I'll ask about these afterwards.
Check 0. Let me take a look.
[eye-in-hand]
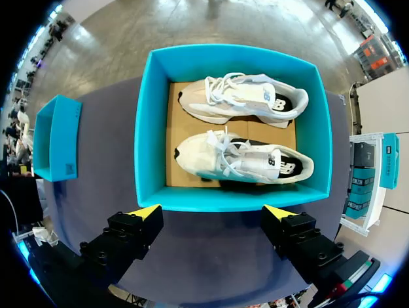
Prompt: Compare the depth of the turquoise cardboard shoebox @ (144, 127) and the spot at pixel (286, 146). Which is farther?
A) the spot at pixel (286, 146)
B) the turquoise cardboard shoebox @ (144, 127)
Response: A) the spot at pixel (286, 146)

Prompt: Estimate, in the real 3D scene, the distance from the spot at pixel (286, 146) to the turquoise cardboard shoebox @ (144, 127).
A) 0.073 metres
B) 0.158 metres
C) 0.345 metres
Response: C) 0.345 metres

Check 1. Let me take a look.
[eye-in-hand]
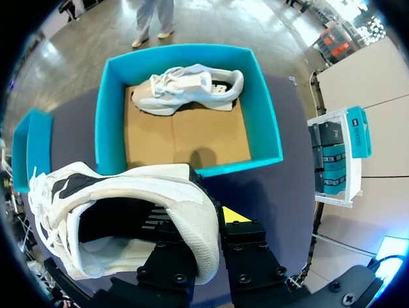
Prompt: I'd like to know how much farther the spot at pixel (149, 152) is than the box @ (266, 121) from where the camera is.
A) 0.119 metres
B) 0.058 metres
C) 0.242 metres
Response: B) 0.058 metres

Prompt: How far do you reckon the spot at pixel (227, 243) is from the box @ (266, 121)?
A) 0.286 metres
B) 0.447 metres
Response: A) 0.286 metres

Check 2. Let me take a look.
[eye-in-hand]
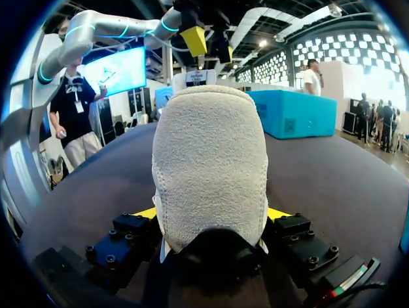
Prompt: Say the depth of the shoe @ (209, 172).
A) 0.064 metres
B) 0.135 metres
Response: A) 0.064 metres

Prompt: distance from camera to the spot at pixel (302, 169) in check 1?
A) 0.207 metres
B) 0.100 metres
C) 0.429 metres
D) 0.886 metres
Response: C) 0.429 metres

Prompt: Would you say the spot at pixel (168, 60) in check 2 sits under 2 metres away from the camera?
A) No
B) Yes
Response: A) No

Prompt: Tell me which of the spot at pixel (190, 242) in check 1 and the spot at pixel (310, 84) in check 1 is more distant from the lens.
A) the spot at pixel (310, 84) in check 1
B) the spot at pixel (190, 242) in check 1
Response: A) the spot at pixel (310, 84) in check 1

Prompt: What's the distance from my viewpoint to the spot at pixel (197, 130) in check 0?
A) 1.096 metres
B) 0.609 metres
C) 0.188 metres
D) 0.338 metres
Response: D) 0.338 metres

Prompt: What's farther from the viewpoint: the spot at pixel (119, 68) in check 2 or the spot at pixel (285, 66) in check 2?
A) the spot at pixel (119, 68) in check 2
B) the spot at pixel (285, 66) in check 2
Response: B) the spot at pixel (285, 66) in check 2

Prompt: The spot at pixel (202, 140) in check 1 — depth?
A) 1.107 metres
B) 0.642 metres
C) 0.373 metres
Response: C) 0.373 metres

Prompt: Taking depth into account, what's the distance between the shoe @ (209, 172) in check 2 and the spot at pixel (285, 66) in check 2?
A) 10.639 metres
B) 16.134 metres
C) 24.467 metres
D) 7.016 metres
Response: D) 7.016 metres

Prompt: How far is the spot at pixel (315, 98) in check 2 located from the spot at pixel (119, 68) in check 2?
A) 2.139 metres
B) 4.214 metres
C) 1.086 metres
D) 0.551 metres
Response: A) 2.139 metres

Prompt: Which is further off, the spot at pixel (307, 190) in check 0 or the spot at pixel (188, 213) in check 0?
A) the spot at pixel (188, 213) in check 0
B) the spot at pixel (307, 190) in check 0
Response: A) the spot at pixel (188, 213) in check 0

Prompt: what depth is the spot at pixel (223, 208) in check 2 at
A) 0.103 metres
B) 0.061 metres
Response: B) 0.061 metres

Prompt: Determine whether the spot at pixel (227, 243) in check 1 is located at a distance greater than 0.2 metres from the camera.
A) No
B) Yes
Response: A) No

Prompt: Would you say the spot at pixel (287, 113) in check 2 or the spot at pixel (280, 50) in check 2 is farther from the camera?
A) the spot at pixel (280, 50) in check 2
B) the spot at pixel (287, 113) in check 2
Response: A) the spot at pixel (280, 50) in check 2

